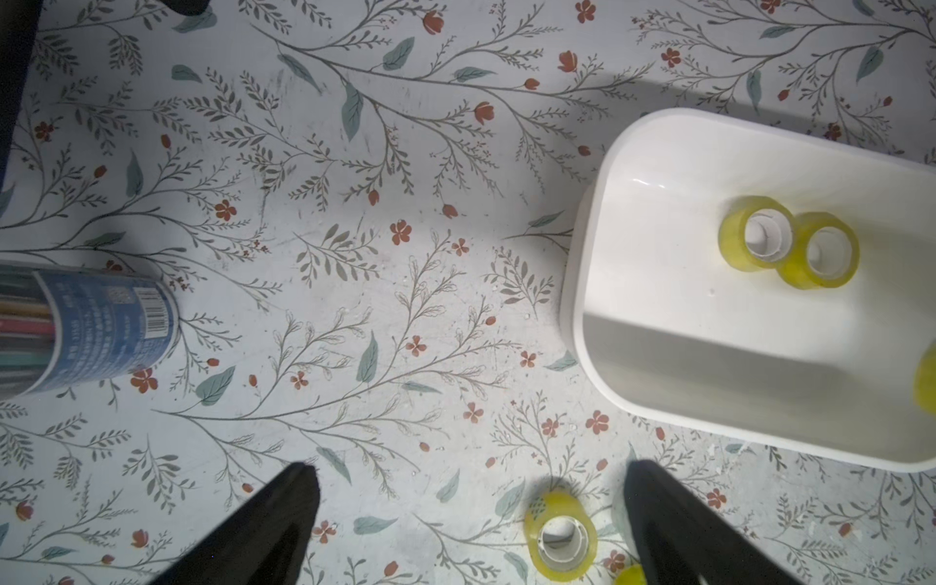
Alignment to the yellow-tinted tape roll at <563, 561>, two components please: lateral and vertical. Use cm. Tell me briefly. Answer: The move is 6.8 centimeters right and 17.7 centimeters down.
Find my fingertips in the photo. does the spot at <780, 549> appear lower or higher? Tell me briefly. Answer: The spot at <780, 549> is lower in the photo.
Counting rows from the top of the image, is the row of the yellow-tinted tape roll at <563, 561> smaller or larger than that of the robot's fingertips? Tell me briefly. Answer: The row number is larger for the yellow-tinted tape roll at <563, 561>.
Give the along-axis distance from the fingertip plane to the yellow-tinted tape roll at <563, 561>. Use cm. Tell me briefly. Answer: 6.4 centimeters or so.
